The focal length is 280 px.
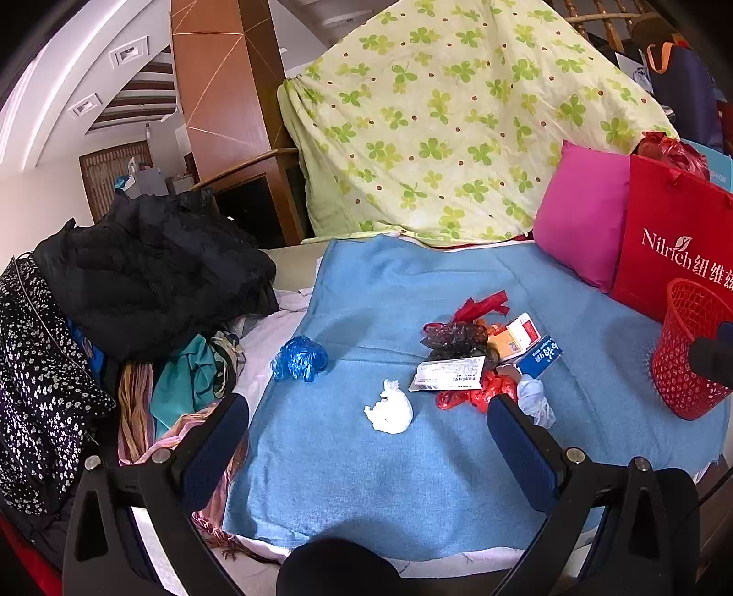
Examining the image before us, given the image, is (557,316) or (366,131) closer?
(557,316)

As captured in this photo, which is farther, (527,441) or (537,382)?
(537,382)

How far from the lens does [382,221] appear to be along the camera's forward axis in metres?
1.010

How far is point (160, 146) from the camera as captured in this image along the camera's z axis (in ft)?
9.482

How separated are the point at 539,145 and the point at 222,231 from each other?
1.095 metres

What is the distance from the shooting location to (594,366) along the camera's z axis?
1.071 ft

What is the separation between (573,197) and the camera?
1.714 ft

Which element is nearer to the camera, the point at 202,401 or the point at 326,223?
the point at 202,401

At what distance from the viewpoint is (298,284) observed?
80.1 cm

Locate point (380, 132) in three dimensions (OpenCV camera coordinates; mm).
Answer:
(55, -699, 917)

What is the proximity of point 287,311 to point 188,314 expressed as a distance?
268 mm

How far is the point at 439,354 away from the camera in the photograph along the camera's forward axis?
0.407 meters

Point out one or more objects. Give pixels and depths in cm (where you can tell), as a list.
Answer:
- blue plastic wad [299, 359]: 44.1 cm
- clover-print quilt [449, 119]: 85.6 cm
- white crumpled tissue [388, 409]: 34.3 cm
- blue blanket [366, 457]: 32.4 cm
- red mesh basket [674, 374]

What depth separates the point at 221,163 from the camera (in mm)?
883

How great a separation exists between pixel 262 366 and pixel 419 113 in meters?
1.028

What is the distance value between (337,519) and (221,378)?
1.149ft

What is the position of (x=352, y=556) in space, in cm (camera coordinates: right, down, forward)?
(-1.3, 23.8, 20.1)

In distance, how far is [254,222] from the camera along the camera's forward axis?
1015mm
